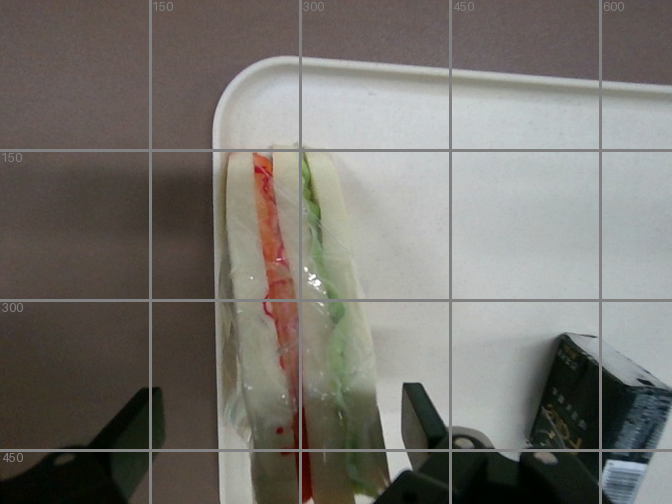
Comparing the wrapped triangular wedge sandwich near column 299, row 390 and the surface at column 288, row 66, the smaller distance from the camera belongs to the wrapped triangular wedge sandwich near column 299, row 390.
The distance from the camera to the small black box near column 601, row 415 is 19.0 cm.
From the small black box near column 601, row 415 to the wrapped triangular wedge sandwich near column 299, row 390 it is 15.2 cm.
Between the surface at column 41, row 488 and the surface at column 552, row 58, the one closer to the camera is the surface at column 41, row 488.
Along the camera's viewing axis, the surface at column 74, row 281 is 21.3 cm out.
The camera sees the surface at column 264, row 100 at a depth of 19.3 cm.
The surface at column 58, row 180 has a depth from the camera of 20.0 cm.
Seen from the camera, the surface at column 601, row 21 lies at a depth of 19.1 cm.
